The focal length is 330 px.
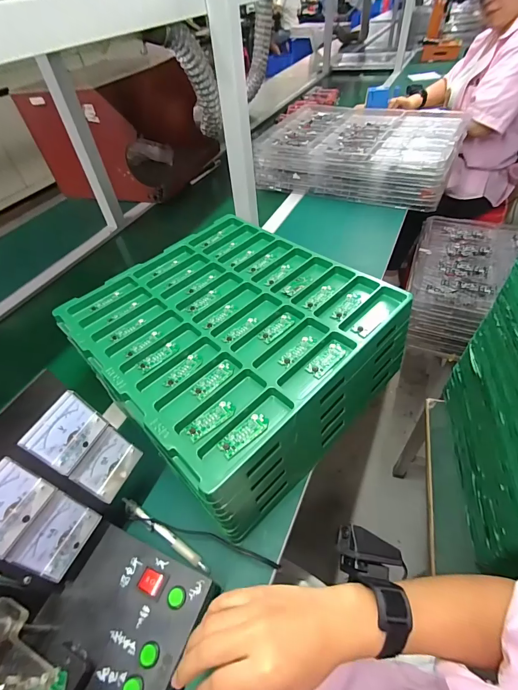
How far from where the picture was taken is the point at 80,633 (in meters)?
0.319

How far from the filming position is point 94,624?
32.5 cm

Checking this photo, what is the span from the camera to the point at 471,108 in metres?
1.135

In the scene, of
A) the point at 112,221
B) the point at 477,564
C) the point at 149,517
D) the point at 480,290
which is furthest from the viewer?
the point at 112,221

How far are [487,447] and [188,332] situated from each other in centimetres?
56.8

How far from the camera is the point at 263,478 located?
1.211ft

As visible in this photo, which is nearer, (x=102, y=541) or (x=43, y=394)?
(x=43, y=394)

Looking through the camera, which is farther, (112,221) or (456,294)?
(112,221)

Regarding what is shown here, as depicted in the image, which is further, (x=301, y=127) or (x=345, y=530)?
(x=301, y=127)

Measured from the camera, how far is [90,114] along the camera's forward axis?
2.948 ft

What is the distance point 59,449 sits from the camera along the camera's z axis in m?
0.330

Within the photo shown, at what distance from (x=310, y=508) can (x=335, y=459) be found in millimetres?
183

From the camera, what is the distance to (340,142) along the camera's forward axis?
97.2 cm

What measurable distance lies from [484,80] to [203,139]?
99.5cm

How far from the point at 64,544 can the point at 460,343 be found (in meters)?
0.901

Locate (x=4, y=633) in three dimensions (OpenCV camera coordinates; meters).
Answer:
(-0.201, 0.228, 0.262)

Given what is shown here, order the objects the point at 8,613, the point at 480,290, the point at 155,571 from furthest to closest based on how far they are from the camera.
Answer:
the point at 480,290, the point at 155,571, the point at 8,613

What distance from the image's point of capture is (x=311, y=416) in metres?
0.386

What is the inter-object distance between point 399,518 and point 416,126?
1196mm

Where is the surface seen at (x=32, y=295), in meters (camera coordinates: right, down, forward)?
(-0.546, -0.119, 0.799)

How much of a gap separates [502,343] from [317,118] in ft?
3.127

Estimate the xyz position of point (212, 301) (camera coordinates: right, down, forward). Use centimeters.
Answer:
(-7.2, -6.7, 51.1)

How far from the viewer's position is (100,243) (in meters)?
0.941
